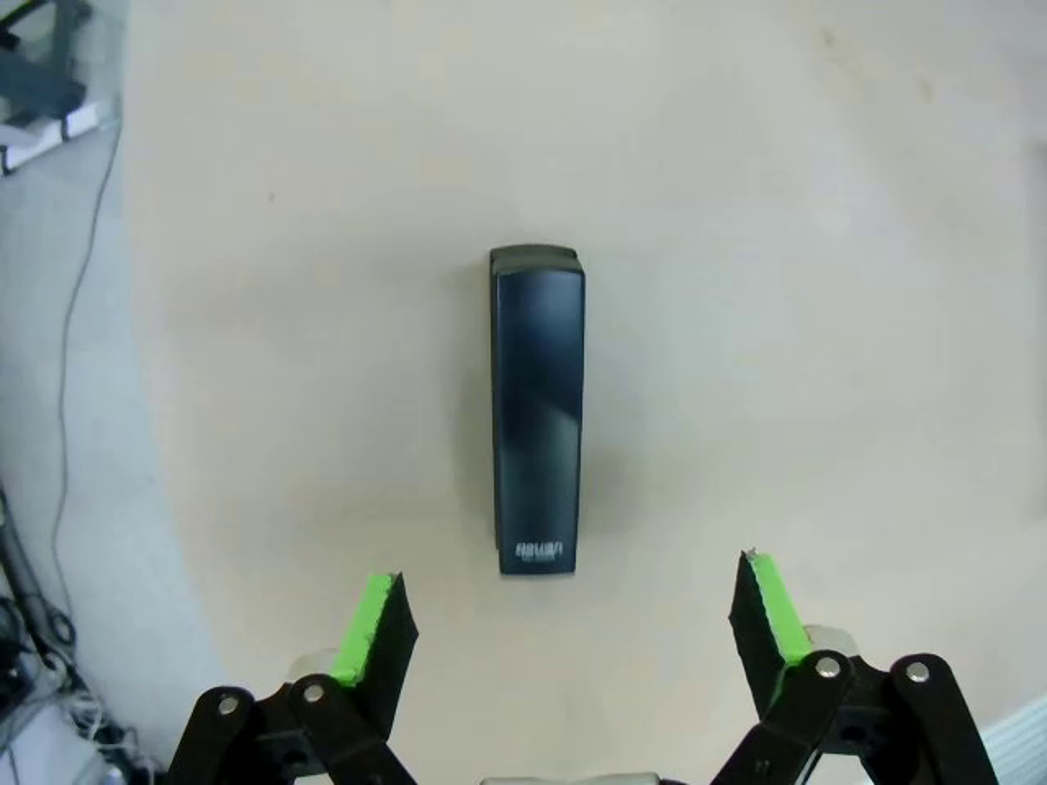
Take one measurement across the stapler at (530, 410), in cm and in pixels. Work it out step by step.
Physical size ≈ 2.8 cm
Opposite edges: (493, 410), (581, 410)
Size in the image = 581 − 493 = 88 px
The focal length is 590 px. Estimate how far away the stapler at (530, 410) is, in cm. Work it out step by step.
Depth = focal length × physical size / size in the image = 590 × 2.8 / 88 = 18.8 cm
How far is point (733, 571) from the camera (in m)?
0.253
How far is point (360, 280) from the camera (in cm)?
21.9
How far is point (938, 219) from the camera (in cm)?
22.5
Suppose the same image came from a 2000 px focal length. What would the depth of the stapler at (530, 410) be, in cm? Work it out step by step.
Depth = focal length × physical size / size in the image = 2000 × 2.8 / 88 = 63.6 cm
